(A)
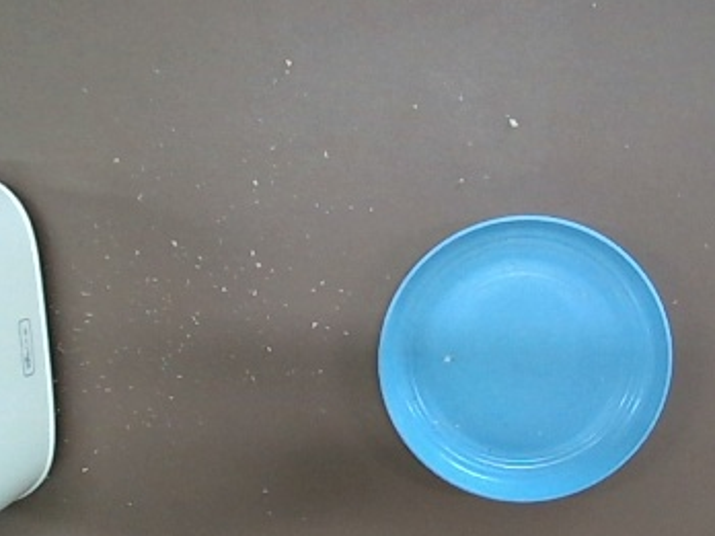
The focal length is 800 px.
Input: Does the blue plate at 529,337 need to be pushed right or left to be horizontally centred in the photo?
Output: left
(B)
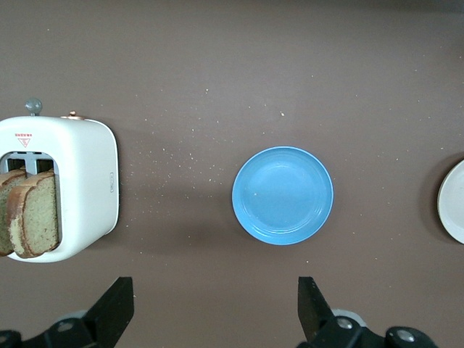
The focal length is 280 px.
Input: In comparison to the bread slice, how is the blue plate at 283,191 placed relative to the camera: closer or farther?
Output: farther
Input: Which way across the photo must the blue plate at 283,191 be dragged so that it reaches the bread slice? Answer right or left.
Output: left
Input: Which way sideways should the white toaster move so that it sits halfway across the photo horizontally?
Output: right
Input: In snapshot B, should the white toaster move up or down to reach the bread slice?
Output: down
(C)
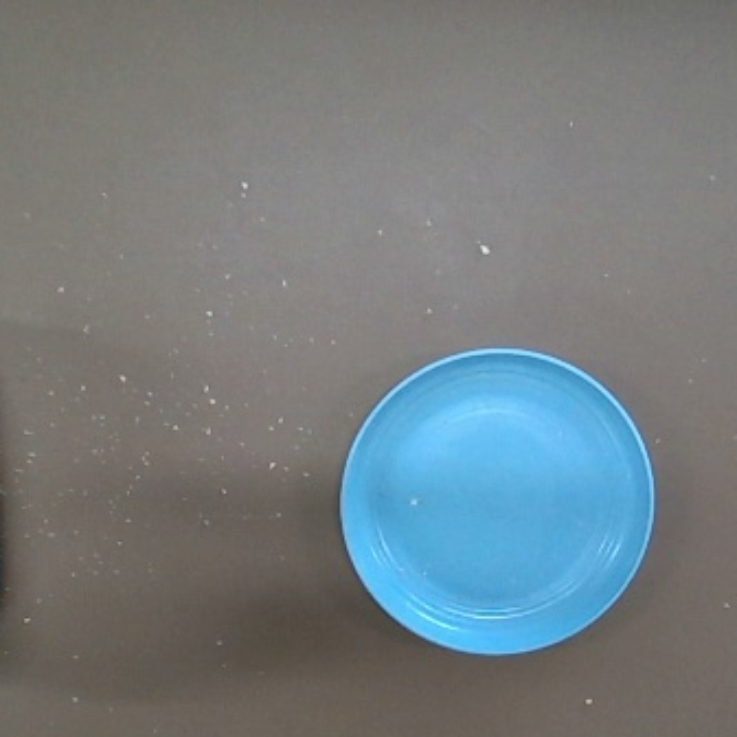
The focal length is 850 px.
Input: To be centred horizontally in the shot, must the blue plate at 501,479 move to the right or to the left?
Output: left
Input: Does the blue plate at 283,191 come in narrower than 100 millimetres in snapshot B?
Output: no
